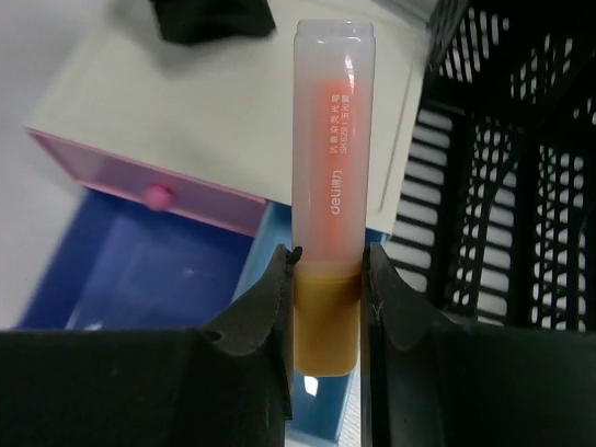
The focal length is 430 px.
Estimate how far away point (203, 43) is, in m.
0.294
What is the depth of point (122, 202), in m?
0.389
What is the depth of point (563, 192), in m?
0.471
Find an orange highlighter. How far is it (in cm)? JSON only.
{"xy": [333, 49], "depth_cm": 11.7}
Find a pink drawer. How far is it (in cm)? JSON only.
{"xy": [163, 190], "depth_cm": 28.1}
